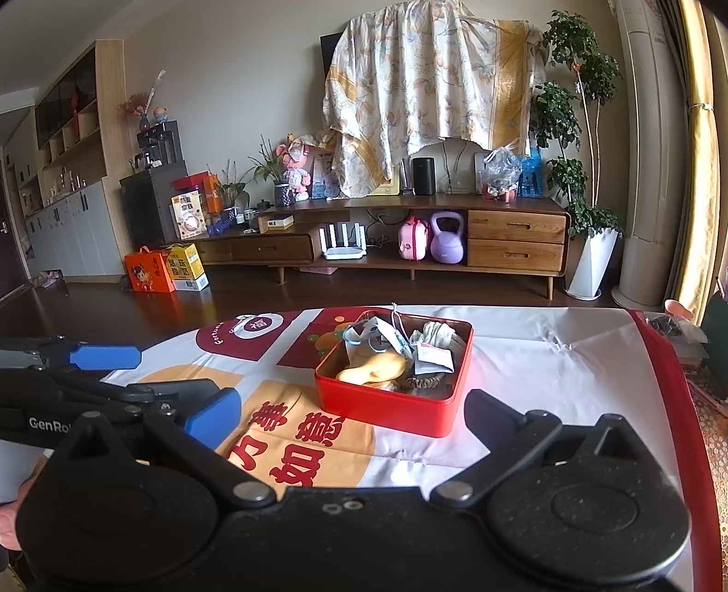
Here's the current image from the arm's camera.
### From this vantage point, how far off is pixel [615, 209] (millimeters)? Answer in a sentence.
In this image, the depth of pixel [615, 209] is roughly 1422 mm.

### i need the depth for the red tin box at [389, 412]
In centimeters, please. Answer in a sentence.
The distance from the camera to the red tin box at [389, 412] is 40 cm.

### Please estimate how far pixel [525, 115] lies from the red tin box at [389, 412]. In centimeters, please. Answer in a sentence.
The real-world distance between pixel [525, 115] and the red tin box at [389, 412] is approximately 166 cm.

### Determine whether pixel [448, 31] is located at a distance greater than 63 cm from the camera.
Yes.

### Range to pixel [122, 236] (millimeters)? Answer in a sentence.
From the lens, pixel [122, 236] is about 2427 mm away.

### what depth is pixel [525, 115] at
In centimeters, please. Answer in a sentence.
Pixel [525, 115] lies at roughly 142 cm from the camera.

